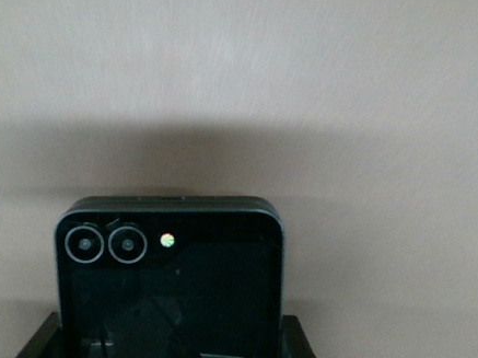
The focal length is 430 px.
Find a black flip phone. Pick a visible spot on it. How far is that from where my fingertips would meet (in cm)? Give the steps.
Where the fingertips would meet: pixel (173, 330), depth ≈ 16.4 cm
Black flip phone: pixel (171, 280), depth ≈ 13.1 cm
Forward = object depth - fingertip depth = 13.1 - 16.4 = -3.3 cm
Right of the fingertips ≈ 0.1 cm
Down from the fingertips ≈ -2.8 cm
Total distance = √(forward² + right² + down²) = √((-3.3)² + 0.1² + (-2.8)²) = 4.3 cm
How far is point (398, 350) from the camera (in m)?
0.176
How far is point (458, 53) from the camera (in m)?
0.157
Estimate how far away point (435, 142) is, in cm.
16.2
